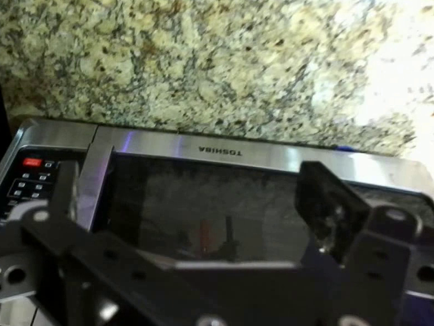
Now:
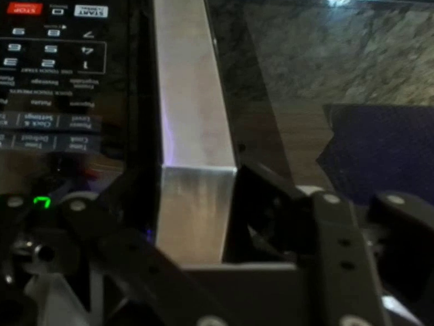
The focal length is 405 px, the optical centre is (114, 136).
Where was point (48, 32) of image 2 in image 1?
[40, 177]
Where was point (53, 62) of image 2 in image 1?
[38, 194]
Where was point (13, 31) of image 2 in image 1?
[23, 175]
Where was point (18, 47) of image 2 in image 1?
[23, 185]
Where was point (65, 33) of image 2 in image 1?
[48, 178]
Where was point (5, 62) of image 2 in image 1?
[15, 192]
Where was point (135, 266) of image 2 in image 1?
on the gripper
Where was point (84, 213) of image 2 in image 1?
on the gripper
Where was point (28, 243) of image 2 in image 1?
on the gripper
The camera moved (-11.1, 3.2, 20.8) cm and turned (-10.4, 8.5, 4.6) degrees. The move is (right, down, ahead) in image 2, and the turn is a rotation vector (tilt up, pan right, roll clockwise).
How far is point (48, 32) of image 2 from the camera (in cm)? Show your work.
Match in image 1: (40, 177)
Lens distortion: small
Corrected for the turn = (40, 177) rotated by (10.4, -8.5, -4.6) degrees = (-23, 112)
Parallax in y = 112 - 32 = 80 px
Pixels from centre = 112 - 136 = -24 px
Depth = (focal length * move down - pixels from centre * move ahead) / parallax = (405 * 3.2 - (-24) * 20.8) / 80 = (1296 - (-499.2)) / 80 = 1795.2 / 80 = 22.4 cm
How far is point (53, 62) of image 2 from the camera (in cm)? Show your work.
Match in image 1: (38, 194)
Lens distortion: small
Corrected for the turn = (38, 194) rotated by (10.4, -8.5, -4.6) degrees = (-23, 129)
Parallax in x = -23 - 53 = -76 px
Pixels from centre = -23 - 114 = -137 px
Depth = (focal length * move right - pixels from centre * move ahead) / parallax = (405 * (-11.1) - (-137) * 20.8) / (-76) = (-4495.5 - (-2849.6)) / (-76) = -1645.9 / (-76) = 21.7 cm
